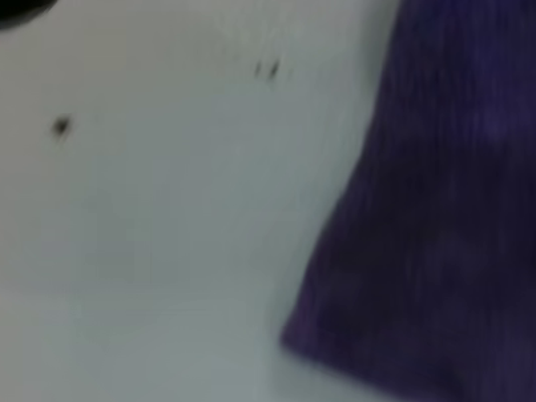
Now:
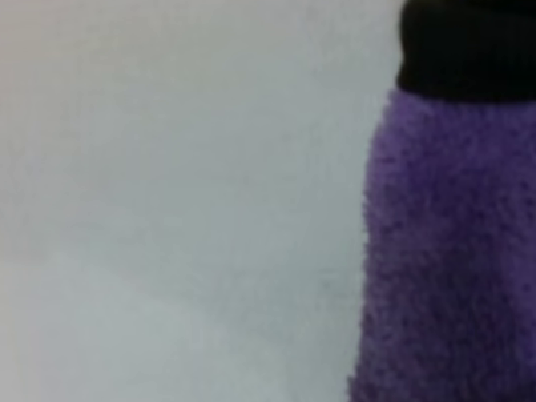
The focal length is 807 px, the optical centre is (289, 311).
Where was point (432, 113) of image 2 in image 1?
out of view
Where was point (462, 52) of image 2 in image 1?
out of view
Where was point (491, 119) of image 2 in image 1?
out of view
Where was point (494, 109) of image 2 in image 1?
out of view
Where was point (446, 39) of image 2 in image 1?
out of view
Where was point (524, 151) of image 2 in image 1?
out of view
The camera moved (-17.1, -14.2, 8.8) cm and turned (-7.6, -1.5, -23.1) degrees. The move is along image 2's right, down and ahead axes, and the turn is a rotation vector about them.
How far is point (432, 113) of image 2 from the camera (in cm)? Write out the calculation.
Match in image 1: out of view, so can't triangulate
Depth ≈ 12.7 cm
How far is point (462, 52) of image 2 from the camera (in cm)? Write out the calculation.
Match in image 1: out of view, so can't triangulate
Depth ≈ 12.3 cm
